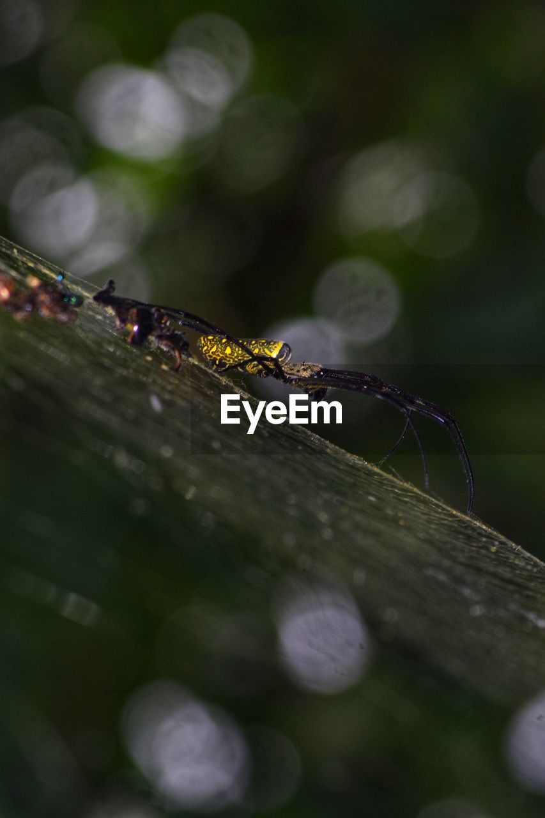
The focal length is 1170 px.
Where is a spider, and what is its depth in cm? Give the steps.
Pixel: (273, 367)
Opposite edges: (93, 298), (463, 439)
Span in pixels = sqrt((463 - 93)^2 + (439 - 298)^2) = 396 px
Actual span ≈ 8.5 cm
Distance from the camera = focal length * actual span / span in pixels = 1170 * 8.5 / 396 = 25.1 cm
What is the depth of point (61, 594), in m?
0.347
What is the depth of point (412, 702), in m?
0.371
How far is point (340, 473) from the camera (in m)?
0.254
